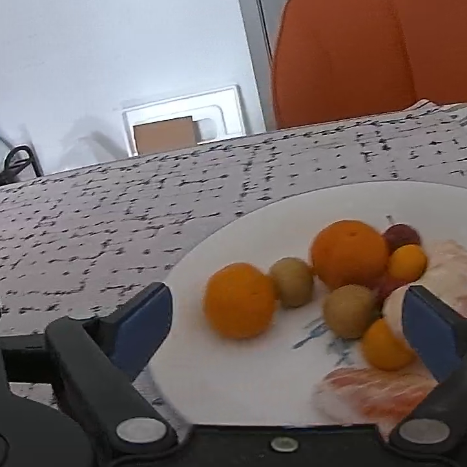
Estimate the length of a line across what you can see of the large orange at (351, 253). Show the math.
True size ≈ 4.2 cm
Opposite edges: (311, 256), (389, 252)
Size in the image = √((389 − 311)² + (256 − 252)²) = 78 px
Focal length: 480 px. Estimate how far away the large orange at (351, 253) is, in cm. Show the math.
Depth = focal length × true size ÷ size in the image = 480 × 4.2 ÷ 78 = 25.8 cm
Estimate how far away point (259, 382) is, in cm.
21.4
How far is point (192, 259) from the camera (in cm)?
26.9
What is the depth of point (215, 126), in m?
1.792
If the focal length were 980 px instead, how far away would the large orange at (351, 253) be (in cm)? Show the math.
Depth = focal length × true size ÷ size in the image = 980 × 4.2 ÷ 78 = 52.8 cm
